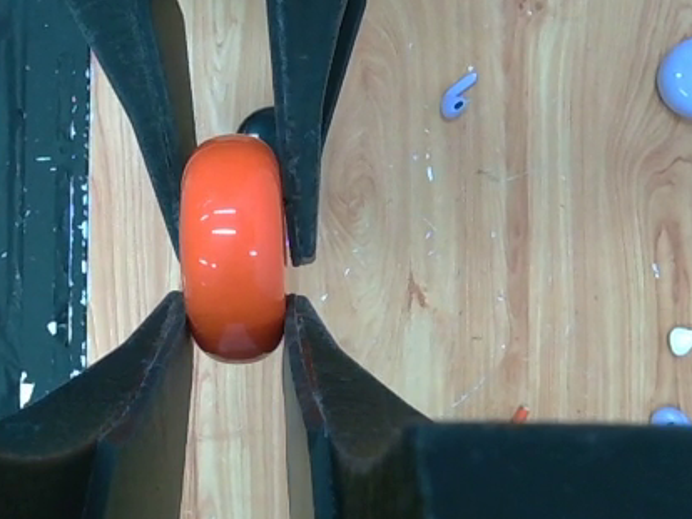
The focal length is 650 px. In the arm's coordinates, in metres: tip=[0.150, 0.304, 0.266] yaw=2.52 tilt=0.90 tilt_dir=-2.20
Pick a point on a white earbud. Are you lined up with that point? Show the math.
White earbud: pixel (682, 337)
Where the gripper would land if it went straight down: (239, 311)
Offset right in the image ≈ 0.262 m
Offset up in the image ≈ -0.040 m
Image right, in the arm's axes = (cos(yaw), sin(yaw)) = (cos(2.52), sin(2.52)) = (-0.813, 0.582)
Image up, in the arm's axes = (-sin(yaw), cos(yaw)) = (-0.582, -0.813)
Move = offset right * image right + offset up * image up = 0.262 * (-0.813, 0.582) + (-0.040) * (-0.582, -0.813) = (-0.190, 0.185) m
New position = tip + move = (0.150, 0.304) + (-0.190, 0.185) = (-0.040, 0.489) m
Length of the move = sqrt((-0.190)^2 + 0.185^2) = 0.265 m
Lined up (within 0.02 m)? 0.265 >= 0.02, so no
